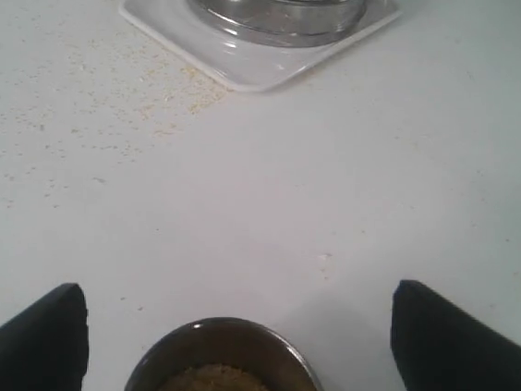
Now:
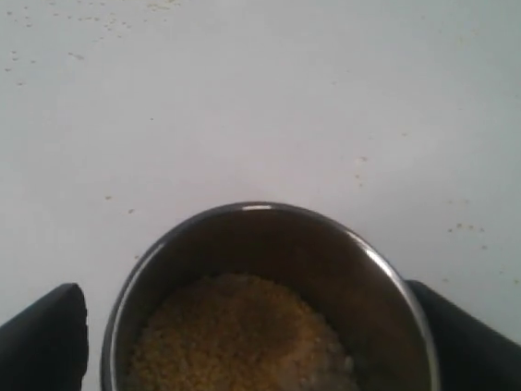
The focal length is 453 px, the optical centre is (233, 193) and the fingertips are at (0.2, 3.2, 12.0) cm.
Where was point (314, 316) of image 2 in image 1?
out of view
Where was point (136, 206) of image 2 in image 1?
[143, 304]
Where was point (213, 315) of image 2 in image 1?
out of view
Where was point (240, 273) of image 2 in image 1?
[216, 364]
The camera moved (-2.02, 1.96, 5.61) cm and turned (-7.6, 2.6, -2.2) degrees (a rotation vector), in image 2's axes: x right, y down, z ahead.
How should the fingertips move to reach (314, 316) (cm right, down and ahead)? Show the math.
In image 1: out of view, so can't triangulate
Depth ≈ 13.3 cm
Right of the camera = (x - centre x) × depth / focal length = (314 - 233) × 13.3 / 453 = 2.4 cm
Down from the camera = (y - centre y) × depth / focal length = (316 - 193) × 13.3 / 453 = 3.6 cm
From the fingertips = (right, down, depth) - fingertips = (2.4, 3.6, 13.3) - (0.2, 3.2, 12.0) = (2.2, 0.4, 1.3) cm
Between the fingers? maybe
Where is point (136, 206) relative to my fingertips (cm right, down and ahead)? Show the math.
In image 1: (143, 304)
Lens distortion: small
With the camera's turn undone = (143, 304) rotated by (7.6, -2.6, 2.2) degrees = (121, 239)
Disparity in y = 239 - 206 = 33 px
Pixels from centre = 239 - 193 = 46 px
Depth = (focal length × move down - pixels from centre × move ahead) / disparity = (453 × 1.96 - 46 × 5.61) / 33 = (887.88 - 258.06) / 33 = 629.82 / 33 = 19.1 cm
Right of the camera = (x - centre x) × depth / focal length = (136 - 233) × 19.1 / 453 = -4.1 cm
Down from the camera = (y - centre y) × depth / focal length = (206 - 193) × 19.1 / 453 = 0.5 cm
From the fingertips = (right, down, depth) - fingertips = (-4.1, 0.5, 19.1) - (0.2, 3.2, 12.0) = (-4.3, -2.7, 7.1) cm
Between the fingers? no
